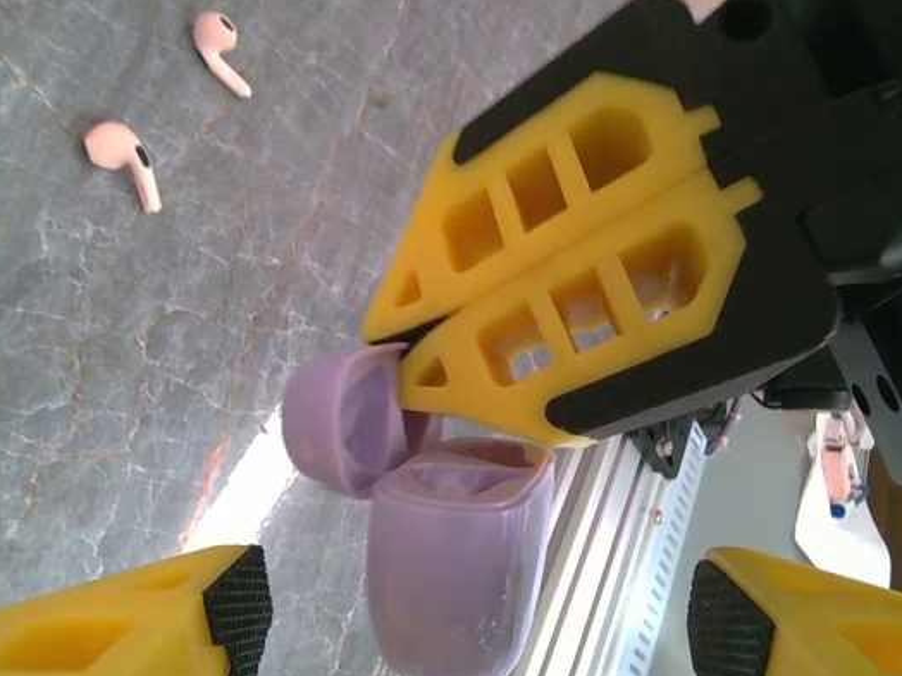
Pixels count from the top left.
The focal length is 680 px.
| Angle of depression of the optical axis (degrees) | 44 deg |
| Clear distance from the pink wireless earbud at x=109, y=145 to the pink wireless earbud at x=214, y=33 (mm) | 49 millimeters |
